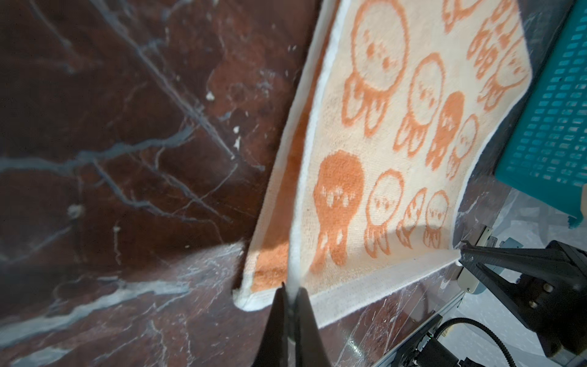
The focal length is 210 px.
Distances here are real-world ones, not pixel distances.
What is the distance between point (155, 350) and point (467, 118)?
11.66 inches

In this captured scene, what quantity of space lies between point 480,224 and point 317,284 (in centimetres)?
49.4

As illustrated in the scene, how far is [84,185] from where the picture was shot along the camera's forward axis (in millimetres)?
68

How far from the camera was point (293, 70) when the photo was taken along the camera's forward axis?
9.5 centimetres

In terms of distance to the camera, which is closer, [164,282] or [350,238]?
[164,282]

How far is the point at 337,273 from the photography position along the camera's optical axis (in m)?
0.148

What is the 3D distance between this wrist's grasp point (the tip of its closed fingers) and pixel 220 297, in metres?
0.046

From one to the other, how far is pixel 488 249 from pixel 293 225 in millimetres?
239

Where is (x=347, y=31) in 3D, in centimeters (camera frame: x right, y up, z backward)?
(2.7, 6.9, -10.1)

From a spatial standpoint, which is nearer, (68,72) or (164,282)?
(68,72)

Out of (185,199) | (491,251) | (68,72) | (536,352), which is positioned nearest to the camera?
(68,72)

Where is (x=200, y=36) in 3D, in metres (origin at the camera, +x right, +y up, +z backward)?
(-0.032, 0.048, -0.072)

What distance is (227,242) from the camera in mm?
106

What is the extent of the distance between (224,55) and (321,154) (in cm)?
6.4

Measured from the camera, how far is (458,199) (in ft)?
0.825

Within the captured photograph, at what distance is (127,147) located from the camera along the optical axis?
0.234 feet

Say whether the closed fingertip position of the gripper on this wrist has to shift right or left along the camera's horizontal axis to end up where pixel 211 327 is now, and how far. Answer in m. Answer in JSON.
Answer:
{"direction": "left", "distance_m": 0.046}

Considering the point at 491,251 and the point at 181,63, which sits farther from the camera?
the point at 491,251

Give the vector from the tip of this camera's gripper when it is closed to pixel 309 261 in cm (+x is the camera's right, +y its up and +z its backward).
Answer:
(1.2, 0.3, -3.8)

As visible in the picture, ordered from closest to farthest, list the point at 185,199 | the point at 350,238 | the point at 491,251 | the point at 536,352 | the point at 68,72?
1. the point at 68,72
2. the point at 185,199
3. the point at 350,238
4. the point at 491,251
5. the point at 536,352

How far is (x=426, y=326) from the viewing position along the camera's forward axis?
0.449 metres

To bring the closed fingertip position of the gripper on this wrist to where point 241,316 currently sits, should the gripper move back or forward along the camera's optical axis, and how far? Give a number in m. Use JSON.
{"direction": "forward", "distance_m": 0.036}

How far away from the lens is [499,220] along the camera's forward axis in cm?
55.3

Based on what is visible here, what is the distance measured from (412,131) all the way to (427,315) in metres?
0.458

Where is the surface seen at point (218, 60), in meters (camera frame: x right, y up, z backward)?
(-0.028, 0.043, -0.078)

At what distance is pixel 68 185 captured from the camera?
0.066 meters

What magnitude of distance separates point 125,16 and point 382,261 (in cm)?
20.6
